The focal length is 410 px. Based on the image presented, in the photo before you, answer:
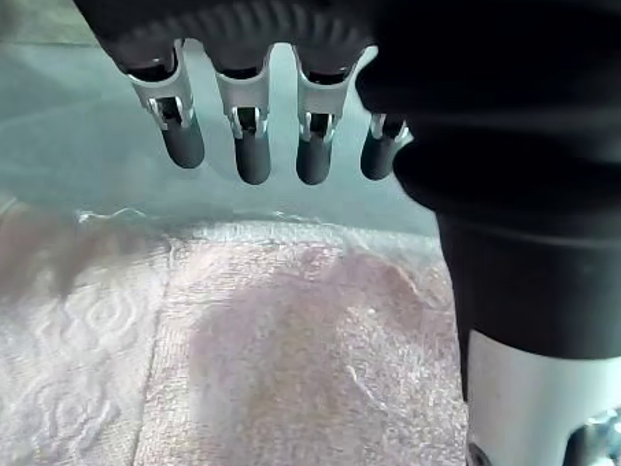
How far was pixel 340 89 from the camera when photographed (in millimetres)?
142

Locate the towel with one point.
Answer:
(295, 417)

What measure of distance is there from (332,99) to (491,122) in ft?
0.356

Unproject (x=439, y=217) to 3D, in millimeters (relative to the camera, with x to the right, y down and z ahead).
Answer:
(20, -2, 62)

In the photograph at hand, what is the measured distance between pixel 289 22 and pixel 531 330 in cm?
6.2

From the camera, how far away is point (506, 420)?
2.72 inches

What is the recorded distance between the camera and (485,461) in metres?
0.077

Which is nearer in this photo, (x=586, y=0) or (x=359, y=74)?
(x=586, y=0)

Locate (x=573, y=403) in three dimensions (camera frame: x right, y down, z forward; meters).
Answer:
(0.040, 0.026, 0.060)

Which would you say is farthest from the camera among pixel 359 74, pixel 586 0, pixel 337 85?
pixel 337 85

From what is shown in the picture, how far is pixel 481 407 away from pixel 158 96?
126mm

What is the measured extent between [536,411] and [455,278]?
0.080 feet

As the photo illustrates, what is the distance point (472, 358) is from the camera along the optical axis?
0.070 meters

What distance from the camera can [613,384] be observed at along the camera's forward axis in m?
0.058

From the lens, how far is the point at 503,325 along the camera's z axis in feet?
0.195

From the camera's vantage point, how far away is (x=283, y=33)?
0.252ft

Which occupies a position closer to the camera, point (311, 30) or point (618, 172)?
point (618, 172)

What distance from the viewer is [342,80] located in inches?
5.23
